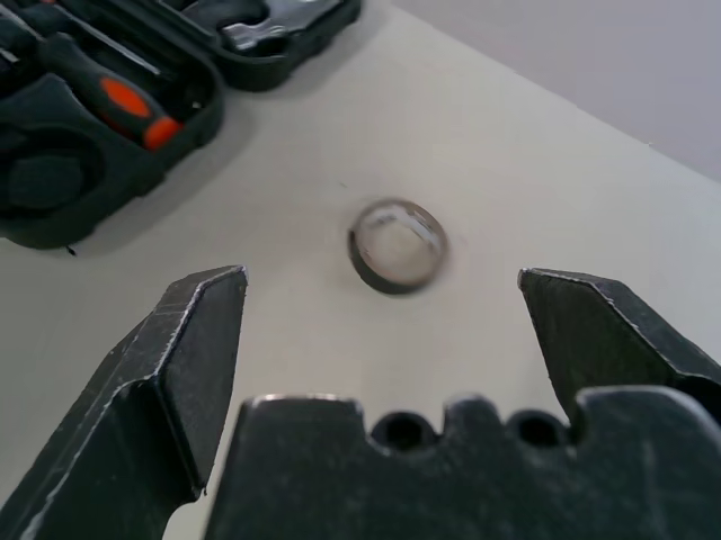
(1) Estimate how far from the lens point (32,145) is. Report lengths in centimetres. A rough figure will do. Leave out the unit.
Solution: 22
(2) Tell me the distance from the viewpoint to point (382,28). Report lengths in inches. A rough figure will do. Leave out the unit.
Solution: 13
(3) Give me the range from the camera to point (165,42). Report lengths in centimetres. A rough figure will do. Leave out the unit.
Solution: 26
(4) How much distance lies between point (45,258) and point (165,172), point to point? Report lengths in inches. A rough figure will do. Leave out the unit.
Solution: 3
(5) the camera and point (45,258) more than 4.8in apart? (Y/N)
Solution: Y
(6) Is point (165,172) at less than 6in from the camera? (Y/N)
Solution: N
